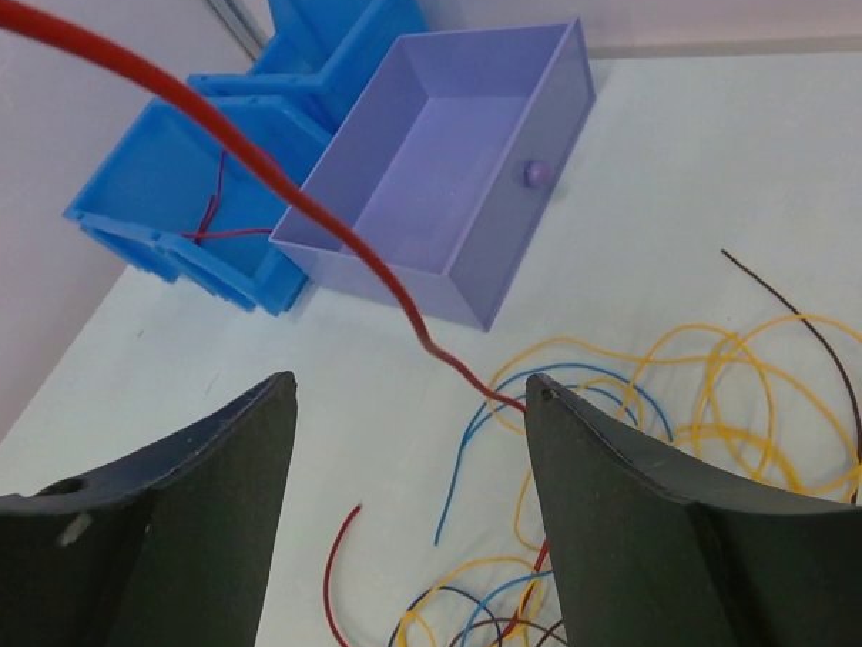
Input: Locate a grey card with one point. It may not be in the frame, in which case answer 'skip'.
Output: skip
